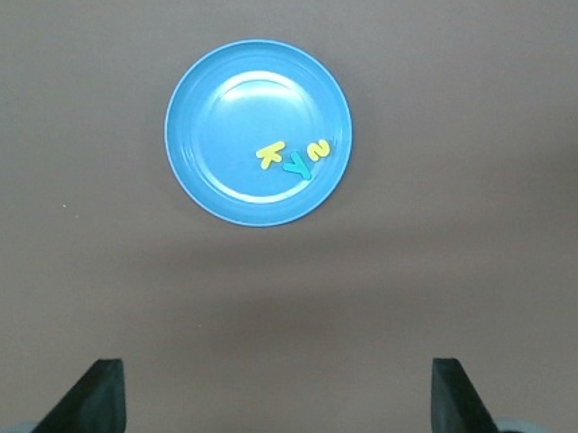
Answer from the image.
Looking at this frame, should the TCP go left to align with the blue plate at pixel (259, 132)?
yep

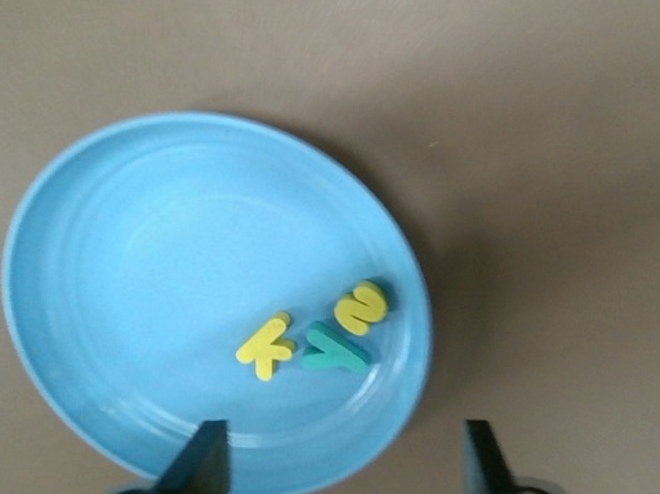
Looking at this frame, should the TCP go left to align with the blue plate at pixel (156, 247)?
yep

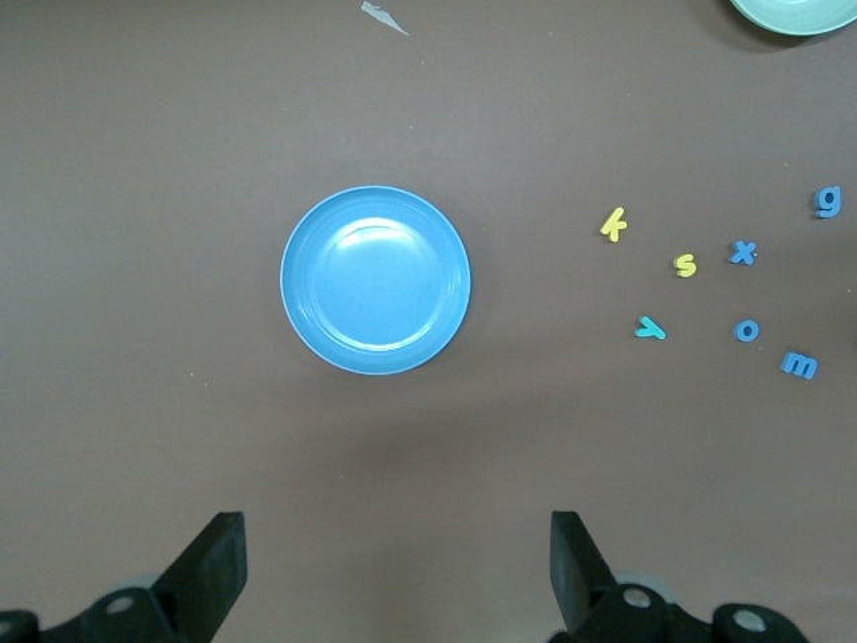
Looking at this frame, should the TCP go left to align with the blue plate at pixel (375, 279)?
yep

